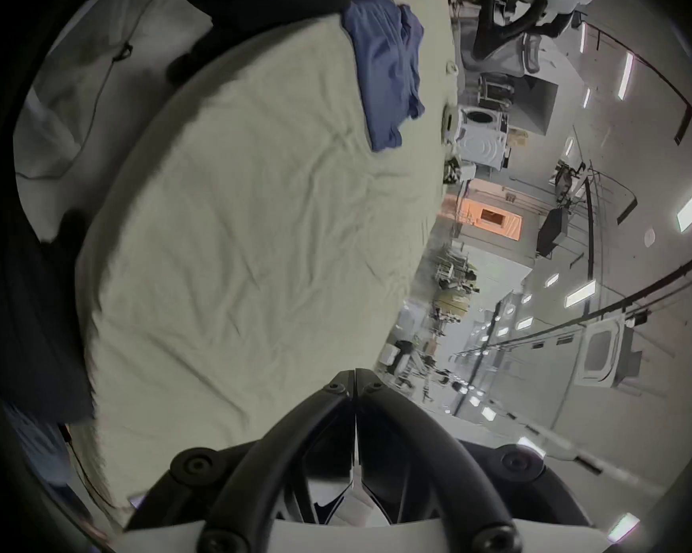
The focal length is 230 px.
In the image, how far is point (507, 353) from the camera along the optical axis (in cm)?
621.6

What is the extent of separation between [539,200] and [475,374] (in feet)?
20.919

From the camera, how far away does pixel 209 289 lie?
0.242 metres

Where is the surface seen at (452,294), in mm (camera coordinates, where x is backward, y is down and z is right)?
(-7173, 624, 3660)

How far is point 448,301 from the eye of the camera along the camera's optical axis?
718.1 cm

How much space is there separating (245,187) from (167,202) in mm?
94

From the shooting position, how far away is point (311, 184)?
328 millimetres

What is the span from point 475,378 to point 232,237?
840.3 cm

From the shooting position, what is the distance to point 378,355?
3.659 ft

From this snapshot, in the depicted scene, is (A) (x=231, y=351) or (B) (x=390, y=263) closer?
(A) (x=231, y=351)

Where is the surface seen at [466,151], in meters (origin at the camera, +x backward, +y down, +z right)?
(-2.348, -1.621, 1.528)

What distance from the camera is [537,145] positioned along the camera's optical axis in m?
4.496

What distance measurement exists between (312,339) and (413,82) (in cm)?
69.0

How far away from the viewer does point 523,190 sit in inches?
226.70

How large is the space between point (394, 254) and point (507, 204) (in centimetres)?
800.6

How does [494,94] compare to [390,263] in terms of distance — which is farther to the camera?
[494,94]

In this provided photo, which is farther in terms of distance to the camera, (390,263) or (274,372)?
(390,263)

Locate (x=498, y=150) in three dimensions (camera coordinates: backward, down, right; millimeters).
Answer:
(-2045, -1541, 1837)

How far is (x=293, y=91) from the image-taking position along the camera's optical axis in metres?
0.224

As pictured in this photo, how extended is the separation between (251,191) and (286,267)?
0.135m

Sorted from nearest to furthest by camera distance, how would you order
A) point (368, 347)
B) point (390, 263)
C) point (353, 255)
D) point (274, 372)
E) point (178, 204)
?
point (178, 204) < point (274, 372) < point (353, 255) < point (390, 263) < point (368, 347)

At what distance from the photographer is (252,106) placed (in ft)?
0.637

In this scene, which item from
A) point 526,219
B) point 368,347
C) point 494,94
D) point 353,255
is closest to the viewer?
point 353,255
